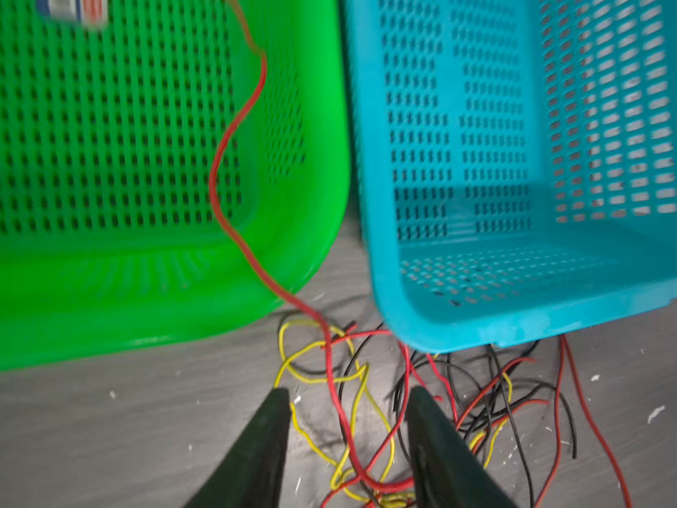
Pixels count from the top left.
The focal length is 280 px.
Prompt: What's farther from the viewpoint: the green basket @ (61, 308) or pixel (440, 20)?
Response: Pixel (440, 20)

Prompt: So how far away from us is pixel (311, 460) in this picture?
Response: Approx. 21.3 cm

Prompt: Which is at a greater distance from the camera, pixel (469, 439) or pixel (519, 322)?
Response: Pixel (469, 439)

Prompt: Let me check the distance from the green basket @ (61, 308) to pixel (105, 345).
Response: Approx. 1.9 cm

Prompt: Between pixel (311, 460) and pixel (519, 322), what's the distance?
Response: Approx. 17.2 cm

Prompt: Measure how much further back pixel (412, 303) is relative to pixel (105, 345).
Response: Approx. 3.4 cm

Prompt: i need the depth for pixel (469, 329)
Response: Approx. 12.8 cm

